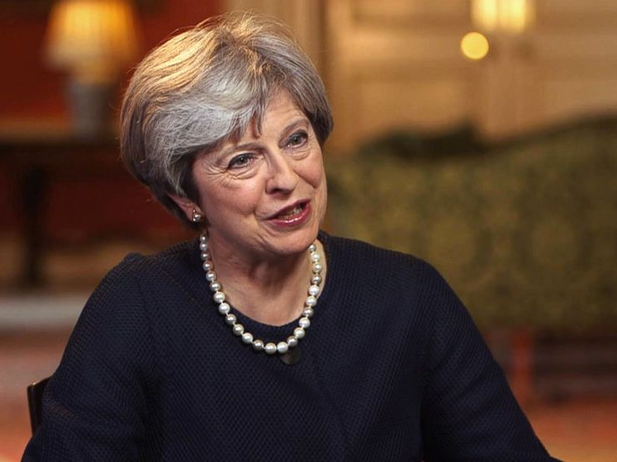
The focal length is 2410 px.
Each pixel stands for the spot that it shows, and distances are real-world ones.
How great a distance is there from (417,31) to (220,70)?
1257 cm

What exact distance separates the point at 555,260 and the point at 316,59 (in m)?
3.71

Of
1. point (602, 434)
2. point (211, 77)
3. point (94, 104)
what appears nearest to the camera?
point (211, 77)

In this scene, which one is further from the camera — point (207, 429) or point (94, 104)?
point (94, 104)

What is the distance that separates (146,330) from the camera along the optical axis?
2930mm

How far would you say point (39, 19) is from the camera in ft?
52.4

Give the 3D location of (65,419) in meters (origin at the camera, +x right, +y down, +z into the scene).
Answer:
(-0.28, 0.22, 2.80)

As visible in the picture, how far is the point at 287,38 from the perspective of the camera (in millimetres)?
2923

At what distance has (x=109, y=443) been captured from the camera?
2.80 metres

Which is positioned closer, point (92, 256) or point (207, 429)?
point (207, 429)

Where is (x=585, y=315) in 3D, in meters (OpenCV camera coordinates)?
(1.00, 0.31, 8.70)

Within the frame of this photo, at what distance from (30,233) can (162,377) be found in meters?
12.7

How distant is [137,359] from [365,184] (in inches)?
224

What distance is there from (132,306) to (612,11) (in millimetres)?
12590

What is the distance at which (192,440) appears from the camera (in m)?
2.91

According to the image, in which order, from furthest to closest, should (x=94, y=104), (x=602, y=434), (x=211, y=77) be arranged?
(x=94, y=104) → (x=602, y=434) → (x=211, y=77)

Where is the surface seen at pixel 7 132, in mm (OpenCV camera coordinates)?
(-1950, -639, 15650)

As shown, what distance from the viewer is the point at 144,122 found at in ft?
9.42

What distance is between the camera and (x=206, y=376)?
2.94 metres

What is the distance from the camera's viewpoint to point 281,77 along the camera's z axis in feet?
9.33

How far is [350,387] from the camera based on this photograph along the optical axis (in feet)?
9.93

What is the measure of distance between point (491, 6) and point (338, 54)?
1.01 meters

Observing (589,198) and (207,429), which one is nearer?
(207,429)
